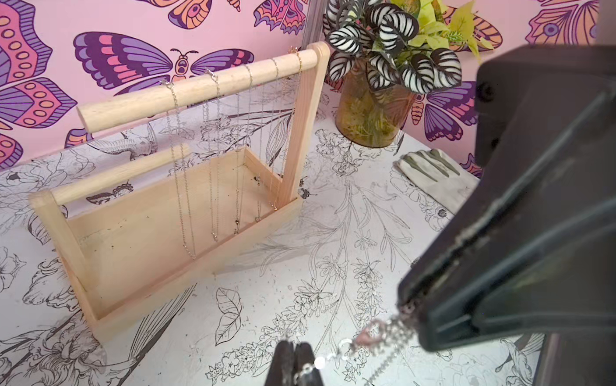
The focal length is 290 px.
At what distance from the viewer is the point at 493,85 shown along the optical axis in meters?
0.113

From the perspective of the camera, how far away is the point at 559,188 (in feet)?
0.236

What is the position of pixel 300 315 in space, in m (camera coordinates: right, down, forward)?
(-0.011, 0.147, 0.379)

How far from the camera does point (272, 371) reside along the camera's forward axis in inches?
3.13

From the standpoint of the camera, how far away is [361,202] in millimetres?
540

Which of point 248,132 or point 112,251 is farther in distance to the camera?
point 248,132

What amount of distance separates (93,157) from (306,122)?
379mm

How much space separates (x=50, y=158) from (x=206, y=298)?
355 mm

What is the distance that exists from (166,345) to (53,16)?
1.497 ft

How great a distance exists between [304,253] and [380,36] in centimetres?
32.2

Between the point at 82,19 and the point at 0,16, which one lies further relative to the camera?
the point at 82,19

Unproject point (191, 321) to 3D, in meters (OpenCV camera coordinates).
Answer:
(-0.140, 0.143, 0.347)

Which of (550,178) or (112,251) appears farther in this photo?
(112,251)

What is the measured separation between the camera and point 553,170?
76 mm

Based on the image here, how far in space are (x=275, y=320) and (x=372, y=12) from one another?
0.436 m

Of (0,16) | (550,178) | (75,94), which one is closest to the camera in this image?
(550,178)

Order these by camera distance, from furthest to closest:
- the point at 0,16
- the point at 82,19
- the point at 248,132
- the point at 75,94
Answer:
the point at 248,132 → the point at 75,94 → the point at 82,19 → the point at 0,16

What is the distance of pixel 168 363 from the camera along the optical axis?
1.028ft

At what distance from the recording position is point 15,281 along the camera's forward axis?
1.089 ft

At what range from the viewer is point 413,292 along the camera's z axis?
2.97 inches

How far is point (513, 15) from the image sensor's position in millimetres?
549

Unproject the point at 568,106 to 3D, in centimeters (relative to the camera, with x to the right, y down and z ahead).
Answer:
(7.1, -2.2, 8.3)

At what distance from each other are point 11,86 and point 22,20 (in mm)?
90
